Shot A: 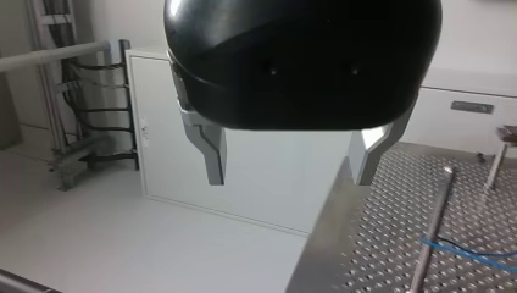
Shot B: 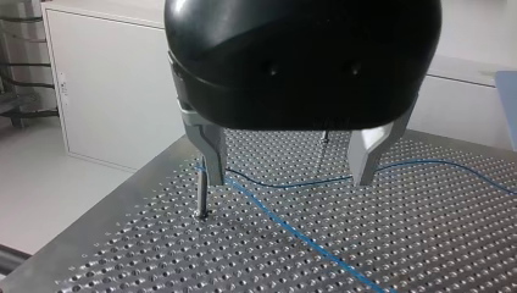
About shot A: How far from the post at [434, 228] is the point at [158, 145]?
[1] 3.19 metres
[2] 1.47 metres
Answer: [2]
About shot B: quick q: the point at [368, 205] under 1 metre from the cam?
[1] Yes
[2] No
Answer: [1]
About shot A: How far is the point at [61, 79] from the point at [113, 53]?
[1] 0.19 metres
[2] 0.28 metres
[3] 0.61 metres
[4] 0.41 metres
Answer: [2]
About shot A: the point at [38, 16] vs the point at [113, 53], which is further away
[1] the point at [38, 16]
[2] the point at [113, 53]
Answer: [2]
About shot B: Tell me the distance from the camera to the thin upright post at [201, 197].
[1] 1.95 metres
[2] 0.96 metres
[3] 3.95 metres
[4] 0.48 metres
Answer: [4]
